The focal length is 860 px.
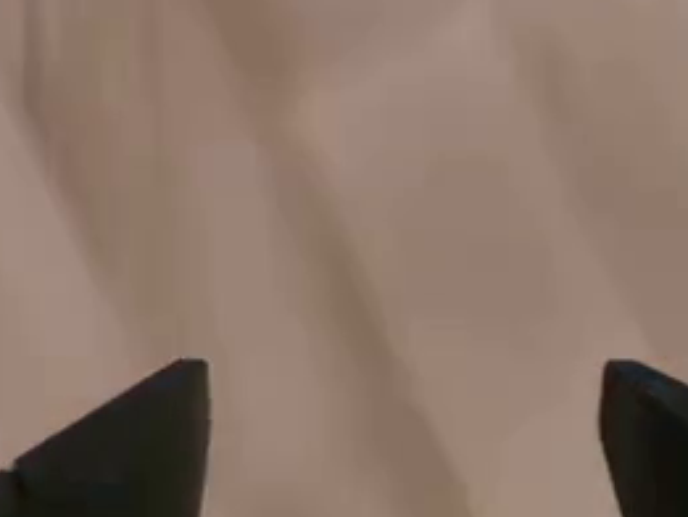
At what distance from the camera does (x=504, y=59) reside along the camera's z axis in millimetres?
150

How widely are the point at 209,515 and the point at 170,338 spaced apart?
0.122ft

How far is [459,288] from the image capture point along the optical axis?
0.157 m

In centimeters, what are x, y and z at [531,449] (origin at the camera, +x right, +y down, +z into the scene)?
(3.4, 3.5, 15.9)

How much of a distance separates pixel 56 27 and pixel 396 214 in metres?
0.077

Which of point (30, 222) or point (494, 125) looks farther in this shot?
point (30, 222)

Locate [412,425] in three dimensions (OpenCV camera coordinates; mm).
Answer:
(13, 32, 163)

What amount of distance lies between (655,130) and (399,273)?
0.168ft

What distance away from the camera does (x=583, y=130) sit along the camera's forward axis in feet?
0.489

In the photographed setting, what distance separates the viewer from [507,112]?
15.1 centimetres

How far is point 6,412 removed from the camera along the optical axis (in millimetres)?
183

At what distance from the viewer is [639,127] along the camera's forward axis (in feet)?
0.482

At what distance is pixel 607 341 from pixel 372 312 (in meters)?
0.043

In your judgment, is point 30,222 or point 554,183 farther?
point 30,222

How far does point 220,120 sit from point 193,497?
0.086m

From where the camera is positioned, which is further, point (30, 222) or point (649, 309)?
point (30, 222)

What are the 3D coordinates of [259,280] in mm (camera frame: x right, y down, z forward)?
(-16, 4, 166)

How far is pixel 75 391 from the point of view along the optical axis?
0.585 ft

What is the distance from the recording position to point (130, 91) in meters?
0.167

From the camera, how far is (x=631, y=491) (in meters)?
0.098

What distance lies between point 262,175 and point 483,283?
4.6 cm
